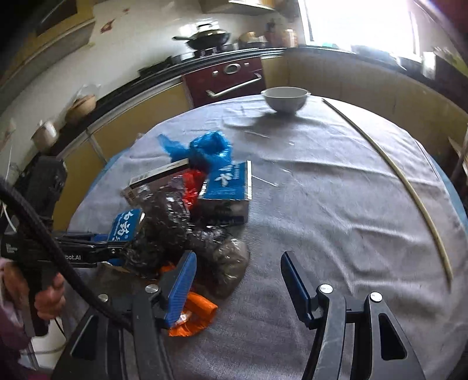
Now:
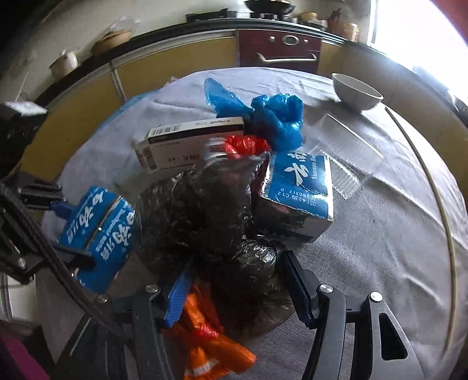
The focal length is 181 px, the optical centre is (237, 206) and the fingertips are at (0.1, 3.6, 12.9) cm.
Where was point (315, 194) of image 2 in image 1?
[236, 187]
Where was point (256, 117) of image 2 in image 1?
[193, 156]
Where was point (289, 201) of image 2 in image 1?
[217, 196]
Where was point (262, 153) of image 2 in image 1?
[199, 177]
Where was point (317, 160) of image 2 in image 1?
[241, 166]
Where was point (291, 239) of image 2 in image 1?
[232, 222]
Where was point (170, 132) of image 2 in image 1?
[143, 179]
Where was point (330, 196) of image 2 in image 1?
[248, 185]
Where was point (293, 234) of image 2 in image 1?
[230, 218]
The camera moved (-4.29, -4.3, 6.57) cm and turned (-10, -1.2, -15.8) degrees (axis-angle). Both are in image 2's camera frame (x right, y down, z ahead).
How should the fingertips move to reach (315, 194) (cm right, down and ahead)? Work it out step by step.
Match in image 1: (236, 187)
Lens distortion: too large to triangulate
Depth ≈ 12.0 cm
Right of the camera ≈ 5.6 cm
Down from the camera ≈ -0.8 cm
From the fingertips = (right, down, depth) - fingertips = (5.6, -0.8, 12.0) - (0.1, 3.6, 12.9) = (5.5, -4.4, -0.9) cm
Between the fingers? no
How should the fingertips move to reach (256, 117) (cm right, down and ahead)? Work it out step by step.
Match in image 1: (193, 156)
Lens distortion: too large to triangulate
Depth ≈ 16.5 cm
Right of the camera ≈ 1.9 cm
Down from the camera ≈ -8.9 cm
From the fingertips = (right, down, depth) - fingertips = (1.9, -8.9, 16.5) - (0.1, 3.6, 12.9) = (1.8, -12.5, 3.6) cm
Between the fingers? no
